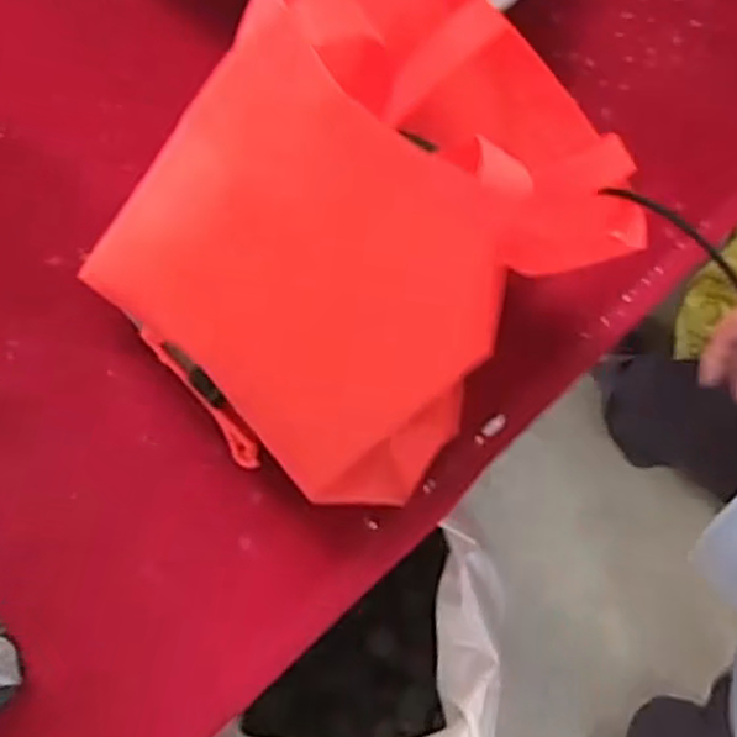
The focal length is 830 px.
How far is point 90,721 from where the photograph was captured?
2.118ft

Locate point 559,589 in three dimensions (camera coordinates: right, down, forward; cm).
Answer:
(29.4, 31.7, 132.6)

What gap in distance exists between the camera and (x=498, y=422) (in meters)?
0.651

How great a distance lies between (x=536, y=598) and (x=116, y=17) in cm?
100.7

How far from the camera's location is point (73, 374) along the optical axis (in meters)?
0.676

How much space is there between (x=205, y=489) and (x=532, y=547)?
30.97 inches

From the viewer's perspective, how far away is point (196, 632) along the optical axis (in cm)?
65.9

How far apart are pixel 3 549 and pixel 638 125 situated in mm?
590

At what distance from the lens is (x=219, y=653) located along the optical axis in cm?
66.1

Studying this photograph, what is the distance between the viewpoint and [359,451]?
0.559 metres

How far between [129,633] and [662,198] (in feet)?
1.719

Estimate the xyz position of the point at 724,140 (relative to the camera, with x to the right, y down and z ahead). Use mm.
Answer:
(316, -199, 686)

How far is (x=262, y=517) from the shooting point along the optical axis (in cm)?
65.8

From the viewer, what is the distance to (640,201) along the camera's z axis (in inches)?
19.94

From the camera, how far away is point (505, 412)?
0.653 m

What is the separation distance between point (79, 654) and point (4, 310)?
26.0 cm

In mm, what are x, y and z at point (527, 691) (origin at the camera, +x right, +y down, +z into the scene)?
(236, 444, 1302)
